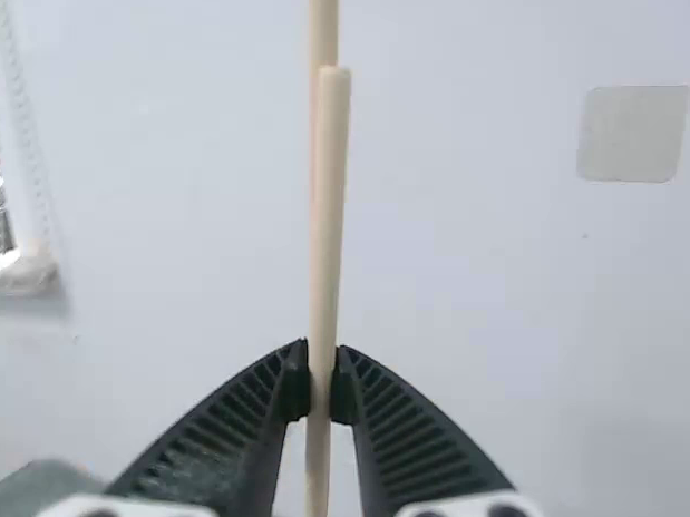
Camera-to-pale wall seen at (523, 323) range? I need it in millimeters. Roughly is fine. 391
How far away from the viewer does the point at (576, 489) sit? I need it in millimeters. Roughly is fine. 410
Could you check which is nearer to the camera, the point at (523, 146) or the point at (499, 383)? point at (523, 146)
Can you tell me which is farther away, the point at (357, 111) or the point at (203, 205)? point at (203, 205)
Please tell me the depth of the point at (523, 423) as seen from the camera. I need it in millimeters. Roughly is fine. 414
